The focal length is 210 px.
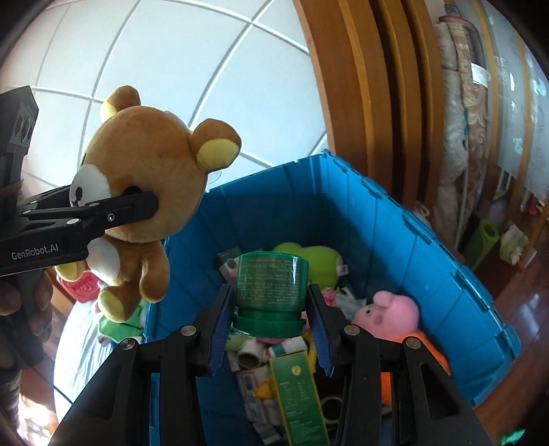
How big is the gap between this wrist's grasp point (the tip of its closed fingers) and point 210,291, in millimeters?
349

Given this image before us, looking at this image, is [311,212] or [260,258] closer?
[260,258]

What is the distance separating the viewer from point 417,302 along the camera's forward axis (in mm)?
263

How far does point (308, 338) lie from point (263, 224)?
0.304 m

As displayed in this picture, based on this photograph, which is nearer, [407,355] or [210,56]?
[407,355]

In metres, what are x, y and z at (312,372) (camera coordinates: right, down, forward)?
(0.054, 0.189, 0.242)

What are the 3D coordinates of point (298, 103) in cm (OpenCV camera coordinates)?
(7.2, -36.2, 51.4)

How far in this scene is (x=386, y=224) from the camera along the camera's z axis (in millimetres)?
301

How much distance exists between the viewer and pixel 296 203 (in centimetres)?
52.4

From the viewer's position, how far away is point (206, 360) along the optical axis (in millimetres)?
61

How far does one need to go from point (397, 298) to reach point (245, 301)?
0.280 m

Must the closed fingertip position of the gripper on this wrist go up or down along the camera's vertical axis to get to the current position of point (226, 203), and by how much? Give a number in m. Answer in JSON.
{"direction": "up", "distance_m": 0.106}

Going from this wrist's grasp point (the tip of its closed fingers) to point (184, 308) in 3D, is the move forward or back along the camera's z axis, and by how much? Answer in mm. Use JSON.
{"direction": "forward", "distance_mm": 190}

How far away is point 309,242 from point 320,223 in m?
0.065

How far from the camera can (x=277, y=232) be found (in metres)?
0.558

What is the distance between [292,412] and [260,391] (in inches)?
3.43

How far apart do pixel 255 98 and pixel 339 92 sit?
22.3cm

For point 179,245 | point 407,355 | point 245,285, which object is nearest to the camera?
point 407,355

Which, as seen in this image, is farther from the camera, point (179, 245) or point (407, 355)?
point (179, 245)

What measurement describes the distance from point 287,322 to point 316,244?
1.700 ft

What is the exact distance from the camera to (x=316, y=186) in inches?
19.96

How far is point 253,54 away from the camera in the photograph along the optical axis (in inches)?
16.26

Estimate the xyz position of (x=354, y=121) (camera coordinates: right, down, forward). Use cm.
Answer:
(22.4, -30.5, 49.6)

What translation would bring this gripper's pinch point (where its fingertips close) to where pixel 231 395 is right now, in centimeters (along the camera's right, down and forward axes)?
(-7.5, 25.3, 16.6)

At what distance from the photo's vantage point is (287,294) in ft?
0.317

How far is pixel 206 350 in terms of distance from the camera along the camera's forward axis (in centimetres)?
6.5

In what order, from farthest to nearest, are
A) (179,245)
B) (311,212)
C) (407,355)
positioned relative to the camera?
(311,212)
(179,245)
(407,355)
